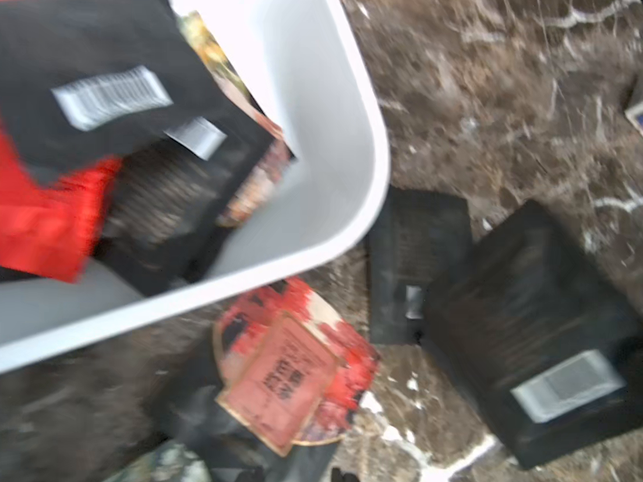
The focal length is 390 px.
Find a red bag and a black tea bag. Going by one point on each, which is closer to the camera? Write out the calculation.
Red bag: pixel (13, 224), depth ≈ 14.0 cm
Black tea bag: pixel (421, 241), depth ≈ 22.8 cm
Compare the depths: 14.0 < 22.8
Closer: red bag
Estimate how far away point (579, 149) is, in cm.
31.4
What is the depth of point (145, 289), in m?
0.162
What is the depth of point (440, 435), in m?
0.210
